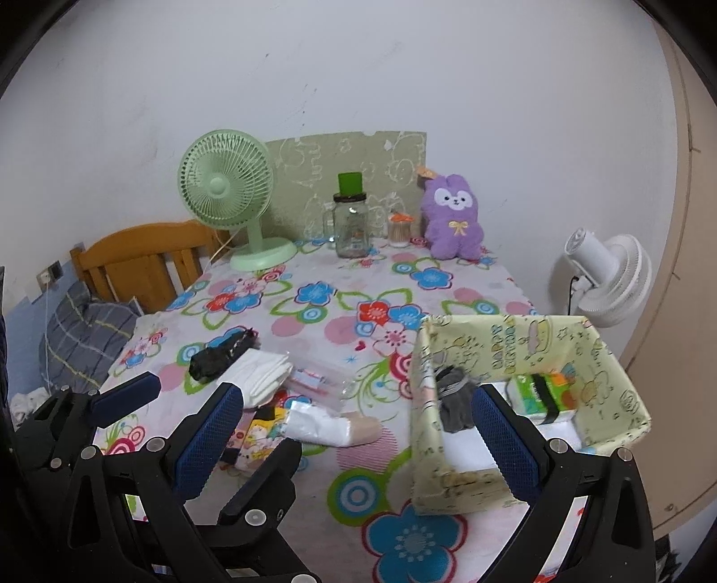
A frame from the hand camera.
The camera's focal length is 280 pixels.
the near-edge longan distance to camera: Not in the image
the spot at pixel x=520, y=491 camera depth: 6.1 cm
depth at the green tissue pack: 22.7 cm
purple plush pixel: x=453, y=220
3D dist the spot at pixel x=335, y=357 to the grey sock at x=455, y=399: 16.7 cm
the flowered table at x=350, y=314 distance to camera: 42.3 cm
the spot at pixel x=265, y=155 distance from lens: 43.9 cm
